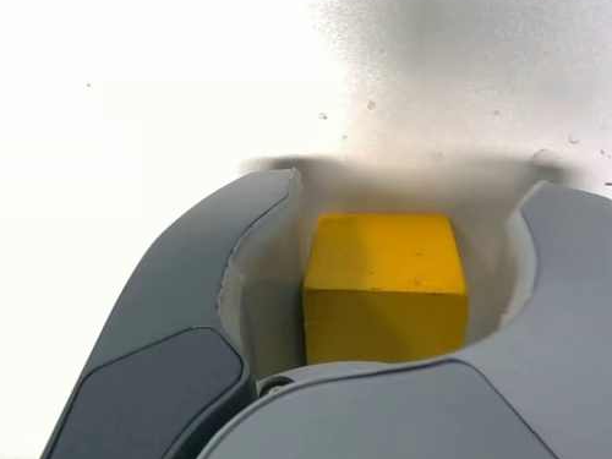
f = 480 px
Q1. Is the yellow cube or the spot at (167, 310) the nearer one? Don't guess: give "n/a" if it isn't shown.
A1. It's the spot at (167, 310).

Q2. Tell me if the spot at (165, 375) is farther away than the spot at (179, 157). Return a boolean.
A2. false

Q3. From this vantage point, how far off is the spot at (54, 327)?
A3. Maybe 19.6 cm.

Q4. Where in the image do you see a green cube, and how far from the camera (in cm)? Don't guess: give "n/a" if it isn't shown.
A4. n/a

